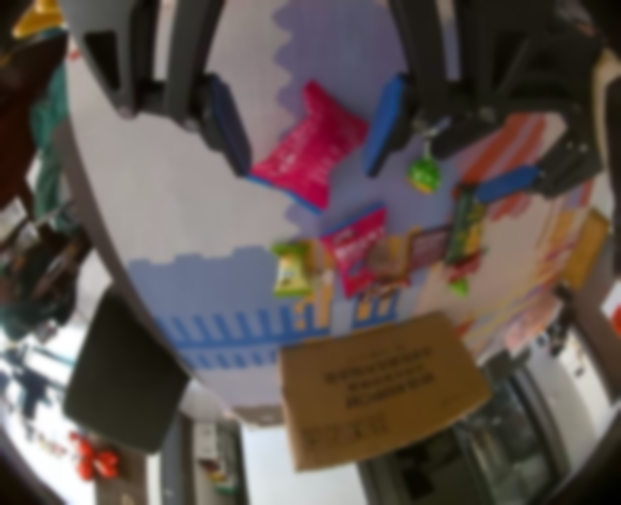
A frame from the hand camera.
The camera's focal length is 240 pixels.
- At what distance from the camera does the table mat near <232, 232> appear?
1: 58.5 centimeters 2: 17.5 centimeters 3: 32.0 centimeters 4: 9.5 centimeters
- 2: 17.5 centimeters
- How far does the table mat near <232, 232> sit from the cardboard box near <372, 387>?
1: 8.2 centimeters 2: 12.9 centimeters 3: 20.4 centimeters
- 3: 20.4 centimeters
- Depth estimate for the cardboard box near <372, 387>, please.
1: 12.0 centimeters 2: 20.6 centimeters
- 2: 20.6 centimeters
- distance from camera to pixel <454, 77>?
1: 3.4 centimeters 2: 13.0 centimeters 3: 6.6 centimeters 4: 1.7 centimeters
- 2: 13.0 centimeters
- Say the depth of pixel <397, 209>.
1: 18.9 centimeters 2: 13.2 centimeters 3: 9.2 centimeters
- 1: 18.9 centimeters
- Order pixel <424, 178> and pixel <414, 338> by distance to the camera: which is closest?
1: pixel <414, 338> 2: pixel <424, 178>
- 2: pixel <424, 178>
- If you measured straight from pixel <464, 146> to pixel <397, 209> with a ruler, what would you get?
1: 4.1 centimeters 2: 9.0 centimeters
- 2: 9.0 centimeters
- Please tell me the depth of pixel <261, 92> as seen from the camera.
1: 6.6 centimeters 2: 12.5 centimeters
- 2: 12.5 centimeters
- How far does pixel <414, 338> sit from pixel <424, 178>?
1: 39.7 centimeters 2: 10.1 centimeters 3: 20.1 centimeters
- 3: 20.1 centimeters
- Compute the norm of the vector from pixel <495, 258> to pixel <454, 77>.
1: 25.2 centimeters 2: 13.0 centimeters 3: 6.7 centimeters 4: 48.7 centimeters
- 1: 25.2 centimeters
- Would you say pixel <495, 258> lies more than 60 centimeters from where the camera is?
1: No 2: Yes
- 1: No
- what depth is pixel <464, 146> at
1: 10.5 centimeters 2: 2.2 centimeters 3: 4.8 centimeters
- 1: 10.5 centimeters
